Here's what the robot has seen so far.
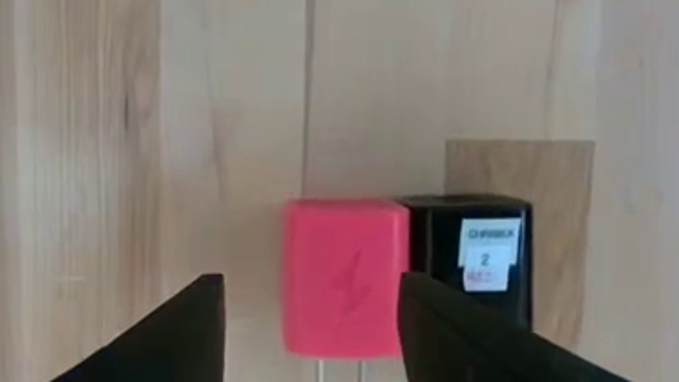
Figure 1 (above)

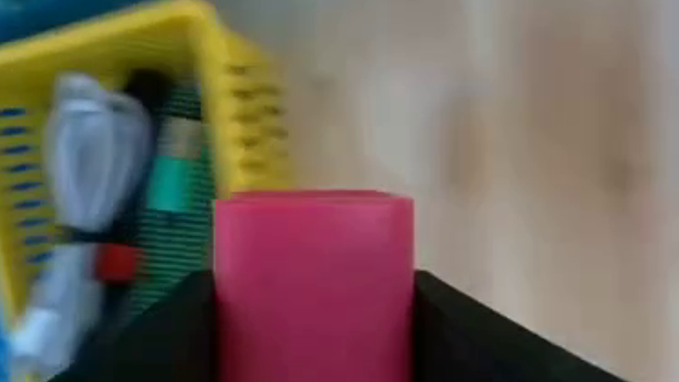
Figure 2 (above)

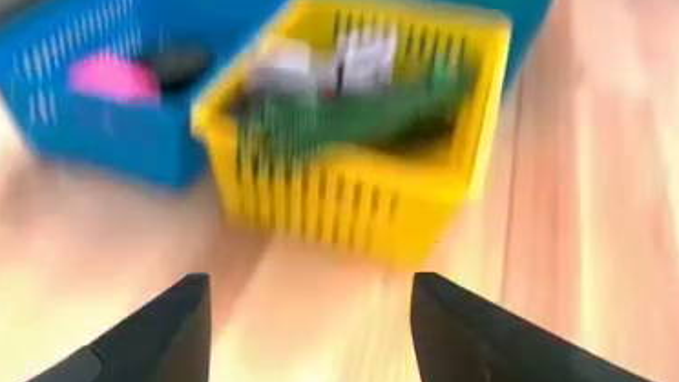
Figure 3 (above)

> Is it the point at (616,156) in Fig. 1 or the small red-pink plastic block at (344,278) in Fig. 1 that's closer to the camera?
The small red-pink plastic block at (344,278) in Fig. 1.
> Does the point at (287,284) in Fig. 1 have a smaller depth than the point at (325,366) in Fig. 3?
Yep.
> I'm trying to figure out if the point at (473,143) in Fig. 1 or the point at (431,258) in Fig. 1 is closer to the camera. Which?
The point at (431,258) in Fig. 1.
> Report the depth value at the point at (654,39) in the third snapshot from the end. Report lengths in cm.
19.4cm.
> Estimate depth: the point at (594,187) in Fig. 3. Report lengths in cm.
32.0cm.
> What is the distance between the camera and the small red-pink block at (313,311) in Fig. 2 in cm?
9.1cm.
